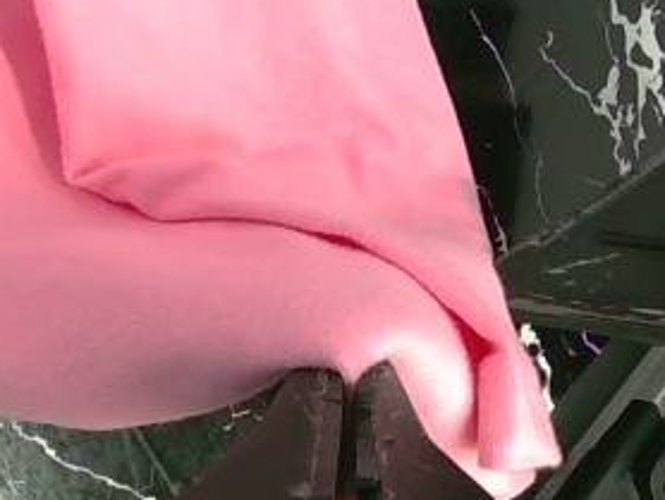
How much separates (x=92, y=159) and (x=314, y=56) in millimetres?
76

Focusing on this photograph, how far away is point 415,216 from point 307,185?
0.149 feet

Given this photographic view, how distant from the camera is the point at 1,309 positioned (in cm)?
18.5

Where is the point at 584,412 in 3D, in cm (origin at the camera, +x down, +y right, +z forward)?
(6.8, 10.6, 38.8)

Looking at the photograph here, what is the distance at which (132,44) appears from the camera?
22.4cm

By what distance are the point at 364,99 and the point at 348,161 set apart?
0.020 metres

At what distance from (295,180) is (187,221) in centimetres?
4.3

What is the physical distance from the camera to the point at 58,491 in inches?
9.15

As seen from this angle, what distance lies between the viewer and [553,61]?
0.354m

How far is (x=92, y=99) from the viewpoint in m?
0.215

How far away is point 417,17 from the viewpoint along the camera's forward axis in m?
0.286

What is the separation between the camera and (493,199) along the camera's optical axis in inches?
13.14

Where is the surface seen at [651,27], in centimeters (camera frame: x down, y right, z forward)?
(-9.6, 13.7, 39.6)

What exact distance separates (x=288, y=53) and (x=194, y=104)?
0.119 feet

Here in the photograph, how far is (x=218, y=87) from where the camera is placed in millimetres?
241

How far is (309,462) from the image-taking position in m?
0.096

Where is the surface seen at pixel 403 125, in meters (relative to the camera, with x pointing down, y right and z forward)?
(-0.037, 0.021, 0.282)
